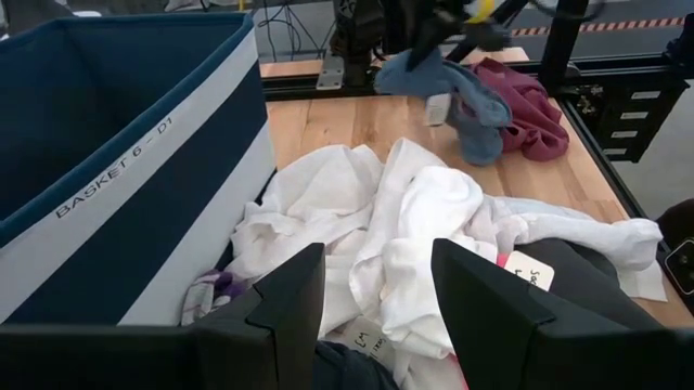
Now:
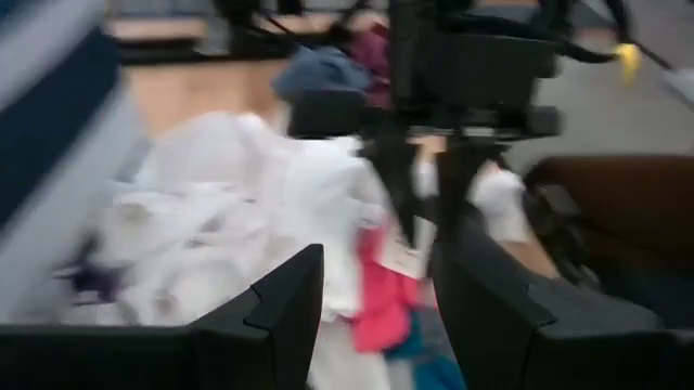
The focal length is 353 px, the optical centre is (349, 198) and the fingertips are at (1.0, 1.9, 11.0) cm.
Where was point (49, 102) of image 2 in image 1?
[220, 137]
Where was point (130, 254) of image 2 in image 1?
[259, 267]
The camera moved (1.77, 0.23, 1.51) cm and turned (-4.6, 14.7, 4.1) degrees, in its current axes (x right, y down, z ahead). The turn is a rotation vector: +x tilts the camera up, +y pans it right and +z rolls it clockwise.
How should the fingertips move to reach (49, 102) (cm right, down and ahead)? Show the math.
In image 1: (220, 137)
Lens distortion: too large to triangulate
Estimated depth ≈ 23.5 cm
Right of the camera ≈ -20.3 cm
Down from the camera ≈ -6.5 cm
From the fingertips = (right, down, depth) - fingertips = (-20.3, -6.5, 23.5) - (1.0, 1.9, 11.0) = (-21.3, -8.4, 12.5) cm
Would closing now pinch that exact spot? no
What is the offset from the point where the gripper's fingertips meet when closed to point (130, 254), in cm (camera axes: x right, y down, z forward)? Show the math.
In image 1: (259, 267)
Lens distortion: small
Without the rotation = (259, 267) rotated by (4.6, -14.7, -4.1) degrees = (160, 254)
Shift in x = 160 - 130 = 30 px
Pixels from centre = 160 - 349 = -189 px
Depth = (focal length × move right - pixels from centre × move ahead) / shift = (353 × 1.77 - (-189) × 1.51) / 30 = (624.81 - (-285.39)) / 30 = 910.2 / 30 = 30.3 cm
Right of the camera ≈ -19.0 cm
Down from the camera ≈ 4.8 cm
From the fingertips = (right, down, depth) - fingertips = (-19.0, 4.8, 30.3) - (1.0, 1.9, 11.0) = (-20.0, 2.9, 19.3) cm
Would closing now pinch that exact spot? no
